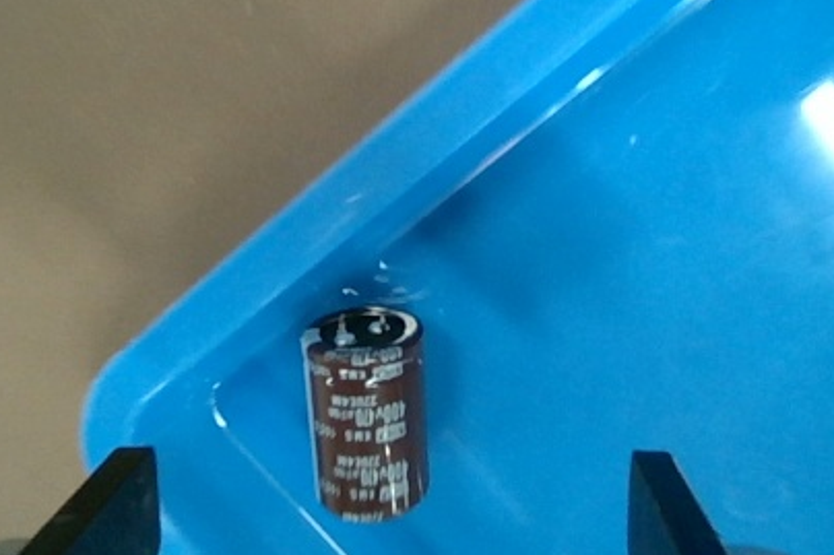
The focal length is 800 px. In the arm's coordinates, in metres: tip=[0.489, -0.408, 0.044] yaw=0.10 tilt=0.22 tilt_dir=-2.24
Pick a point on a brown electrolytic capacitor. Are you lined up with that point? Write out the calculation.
Brown electrolytic capacitor: at (366, 411)
Where the gripper would land: (412, 440)
Gap right in the image ≈ -0.009 m
Gap up in the image ≈ 0.009 m
Image right, in the arm's axes = (cos(yaw), sin(yaw)) = (cos(0.10), sin(0.10)) = (0.995, 0.100)
Image up, in the arm's axes = (-sin(yaw), cos(yaw)) = (-0.100, 0.995)
Move = gap right × image right + gap up × image up = -0.009 × (0.995, 0.100) + 0.009 × (-0.100, 0.995) = (-0.010, 0.008) m
Target = tip + move = (0.489, -0.408) + (-0.010, 0.008) = (0.479, -0.400) m
Length of the move = √((-0.010)² + 0.008²) = 0.013 m
Lined up (within 0.02 m)? 0.013 < 0.02, so yes
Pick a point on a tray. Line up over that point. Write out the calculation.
Tray: at (768, 308)
Where the gripper would land: (412, 440)
Gap right in the image ≈ 0.082 m
Gap up in the image ≈ 0.026 m
Image right, in the arm's axes = (cos(yaw), sin(yaw)) = (cos(0.10), sin(0.10)) = (0.995, 0.100)
Image up, in the arm's axes = (-sin(yaw), cos(yaw)) = (-0.100, 0.995)
Move = gap right × image right + gap up × image up = 0.082 × (0.995, 0.100) + 0.026 × (-0.100, 0.995) = (0.079, 0.034) m
Target = tip + move = (0.489, -0.408) + (0.079, 0.034) = (0.568, -0.374) m
Length of the move = √(0.079² + 0.034²) = 0.086 m
Lined up to begin with (within 0.02 m)? 0.086 ≥ 0.02, so no
